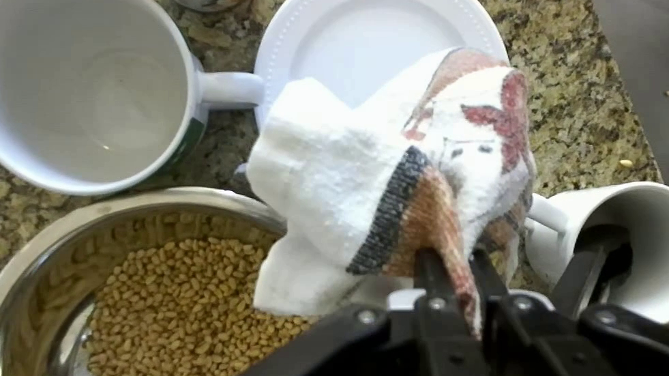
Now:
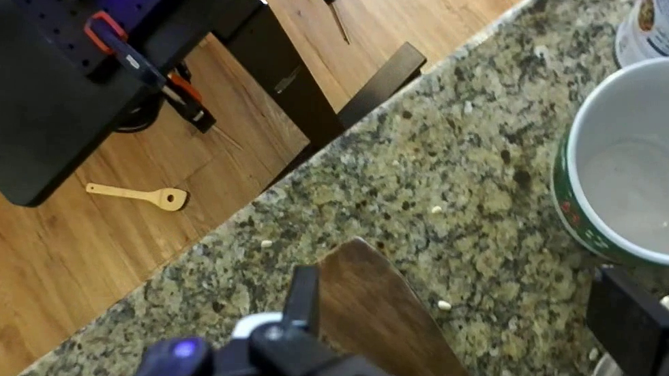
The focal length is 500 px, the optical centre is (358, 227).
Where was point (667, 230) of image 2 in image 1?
[151, 153]
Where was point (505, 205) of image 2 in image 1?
hidden
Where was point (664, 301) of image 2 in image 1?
[64, 225]
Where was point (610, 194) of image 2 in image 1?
[109, 106]
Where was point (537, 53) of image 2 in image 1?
out of view
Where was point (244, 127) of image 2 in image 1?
out of view
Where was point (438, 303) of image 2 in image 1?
out of view
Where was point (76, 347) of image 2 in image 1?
out of view
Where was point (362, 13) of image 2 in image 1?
out of view
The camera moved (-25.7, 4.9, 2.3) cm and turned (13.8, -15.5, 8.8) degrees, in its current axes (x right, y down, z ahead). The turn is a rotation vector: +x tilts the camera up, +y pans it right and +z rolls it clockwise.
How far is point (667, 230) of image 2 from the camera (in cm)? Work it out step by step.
Same point in image 1: (151, 153)
Lens distortion: small
With the camera's turn undone = (151, 153) rotated by (-13.8, 15.5, -8.8) degrees = (298, 296)
Parallax in x = 298 - 667 = -369 px
Pixels from centre = 298 - 358 = -60 px
Depth = (focal length * move right - pixels from centre * move ahead) / parallax = (500 * (-25.7) - (-60) * 2.3) / (-369) = (-12850 - (-138)) / (-369) = -12712 / (-369) = 34.4 cm
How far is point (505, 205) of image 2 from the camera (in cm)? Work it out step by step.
Same point in image 1: hidden, so can't triangulate
Estimated depth ~ 38.2 cm
